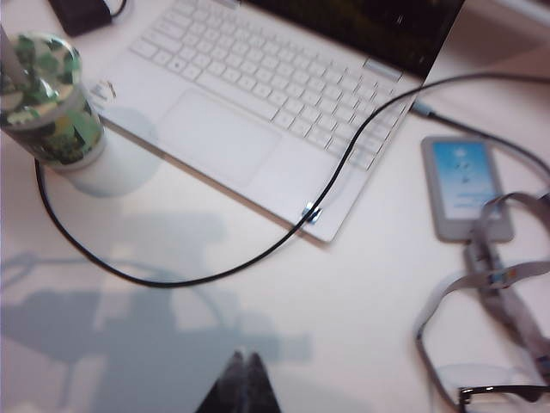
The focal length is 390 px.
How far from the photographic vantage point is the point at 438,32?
38.6cm

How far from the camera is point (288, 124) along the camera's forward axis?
1.292 ft

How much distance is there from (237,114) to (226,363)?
0.234 m

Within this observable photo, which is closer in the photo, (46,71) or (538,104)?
(46,71)

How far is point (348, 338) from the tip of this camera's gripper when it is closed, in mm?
238

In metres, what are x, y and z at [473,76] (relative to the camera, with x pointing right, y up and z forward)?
(0.213, 0.142, 0.432)

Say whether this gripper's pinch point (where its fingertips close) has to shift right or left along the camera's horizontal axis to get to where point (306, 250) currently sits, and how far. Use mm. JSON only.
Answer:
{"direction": "right", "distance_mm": 32}

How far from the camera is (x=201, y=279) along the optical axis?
33.0 centimetres

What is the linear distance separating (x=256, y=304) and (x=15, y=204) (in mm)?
239

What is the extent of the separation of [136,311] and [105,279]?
4.0 cm

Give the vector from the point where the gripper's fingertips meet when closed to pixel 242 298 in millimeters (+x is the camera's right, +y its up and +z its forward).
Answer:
(-22, -41, 229)

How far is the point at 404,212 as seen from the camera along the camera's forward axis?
362mm

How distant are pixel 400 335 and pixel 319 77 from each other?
10.58 inches

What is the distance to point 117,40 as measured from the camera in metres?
0.447

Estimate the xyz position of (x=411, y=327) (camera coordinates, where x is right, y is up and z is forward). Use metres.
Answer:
(0.107, -0.099, 0.319)

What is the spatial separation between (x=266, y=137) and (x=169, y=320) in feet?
0.627

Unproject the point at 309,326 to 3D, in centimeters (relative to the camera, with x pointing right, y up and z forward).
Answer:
(2.4, -9.8, 31.7)

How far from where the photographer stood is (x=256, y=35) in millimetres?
444

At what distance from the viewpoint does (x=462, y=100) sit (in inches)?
16.46

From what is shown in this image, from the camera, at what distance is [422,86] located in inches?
16.46

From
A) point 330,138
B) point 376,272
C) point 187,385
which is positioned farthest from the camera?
point 330,138

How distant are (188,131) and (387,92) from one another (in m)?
0.210

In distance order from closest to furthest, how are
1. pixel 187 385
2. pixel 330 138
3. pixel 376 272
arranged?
pixel 187 385 → pixel 376 272 → pixel 330 138

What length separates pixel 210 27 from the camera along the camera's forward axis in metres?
0.448

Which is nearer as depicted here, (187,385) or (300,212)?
(187,385)

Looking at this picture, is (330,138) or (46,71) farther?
(330,138)

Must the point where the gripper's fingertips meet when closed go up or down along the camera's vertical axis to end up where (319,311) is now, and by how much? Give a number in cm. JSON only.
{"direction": "down", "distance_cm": 5.0}
